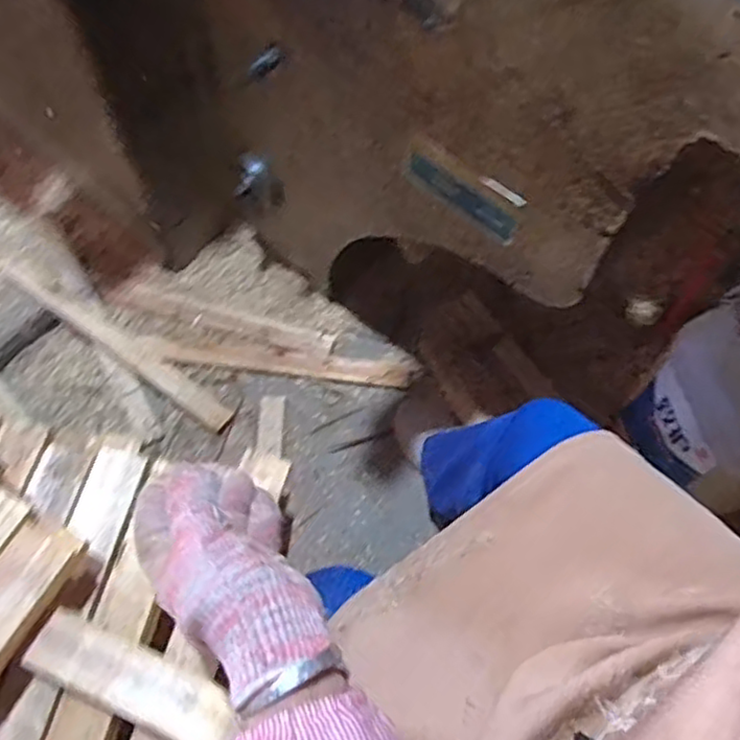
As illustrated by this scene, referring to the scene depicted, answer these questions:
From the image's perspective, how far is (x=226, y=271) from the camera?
4.195ft

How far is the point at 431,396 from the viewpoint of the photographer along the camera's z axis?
3.848 feet

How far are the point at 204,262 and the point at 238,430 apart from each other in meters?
0.330

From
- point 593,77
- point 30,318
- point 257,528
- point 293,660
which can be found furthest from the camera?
point 30,318

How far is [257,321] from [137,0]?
52.9 centimetres

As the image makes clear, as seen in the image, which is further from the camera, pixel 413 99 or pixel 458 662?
pixel 413 99

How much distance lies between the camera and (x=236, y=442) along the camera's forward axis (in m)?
1.138

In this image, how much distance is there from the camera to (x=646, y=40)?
50.9 cm

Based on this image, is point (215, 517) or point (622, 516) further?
point (622, 516)

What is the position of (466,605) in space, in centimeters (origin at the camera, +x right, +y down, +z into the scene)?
(8.5, 20.9, 61.1)

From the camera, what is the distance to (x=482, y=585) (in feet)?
2.032

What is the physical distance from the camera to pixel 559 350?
118.7 centimetres

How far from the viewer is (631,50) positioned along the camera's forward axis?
52.2cm

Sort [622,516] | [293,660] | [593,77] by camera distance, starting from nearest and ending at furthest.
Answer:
[293,660], [593,77], [622,516]

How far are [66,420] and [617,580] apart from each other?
35.74 inches

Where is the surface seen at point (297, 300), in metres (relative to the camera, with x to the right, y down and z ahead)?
(-0.129, -0.123, 1.251)

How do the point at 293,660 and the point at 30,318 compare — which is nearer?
the point at 293,660

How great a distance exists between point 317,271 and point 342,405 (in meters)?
0.233

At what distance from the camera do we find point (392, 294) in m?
1.228

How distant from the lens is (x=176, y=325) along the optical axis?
121.6 cm

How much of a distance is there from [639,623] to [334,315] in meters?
0.806

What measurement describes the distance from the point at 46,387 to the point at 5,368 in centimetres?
6.8

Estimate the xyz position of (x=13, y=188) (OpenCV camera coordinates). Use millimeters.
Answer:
(-658, -334, 1311)
